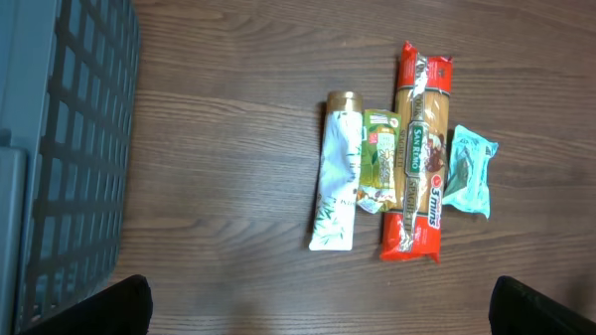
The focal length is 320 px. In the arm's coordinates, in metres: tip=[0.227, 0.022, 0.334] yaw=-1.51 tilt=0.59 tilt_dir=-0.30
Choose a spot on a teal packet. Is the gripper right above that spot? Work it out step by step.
Teal packet: pixel (467, 195)
Going straight down, the gripper lands at: (253, 228)
Offset right in the image ≈ 0.302 m
Offset up in the image ≈ 0.048 m
Image right, in the arm's axes = (cos(yaw), sin(yaw)) = (cos(-1.51), sin(-1.51)) = (0.061, -0.998)
Image up, in the arm's axes = (-sin(yaw), cos(yaw)) = (0.998, 0.061)
Move = offset right · image right + offset up · image up = 0.302 · (0.061, -0.998) + 0.048 · (0.998, 0.061) = (0.066, -0.298) m
New position = tip + move = (0.227, 0.022) + (0.066, -0.298) = (0.293, -0.276) m
Distance to move = √(0.066² + (-0.298)²) = 0.305 m
Lined up (within 0.02 m)? 0.305 ≥ 0.02, so no
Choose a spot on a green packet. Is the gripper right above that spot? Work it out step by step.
Green packet: pixel (380, 124)
Going straight down, the gripper lands at: (253, 228)
Offset right in the image ≈ 0.162 m
Offset up in the image ≈ 0.140 m
Image right, in the arm's axes = (cos(yaw), sin(yaw)) = (cos(-1.51), sin(-1.51)) = (0.061, -0.998)
Image up, in the arm's axes = (-sin(yaw), cos(yaw)) = (0.998, 0.061)
Move = offset right · image right + offset up · image up = 0.162 · (0.061, -0.998) + 0.140 · (0.998, 0.061) = (0.150, -0.153) m
New position = tip + move = (0.227, 0.022) + (0.150, -0.153) = (0.377, -0.131) m
Distance to move = √(0.150² + (-0.153)²) = 0.214 m
Lined up (within 0.02 m)? 0.214 ≥ 0.02, so no
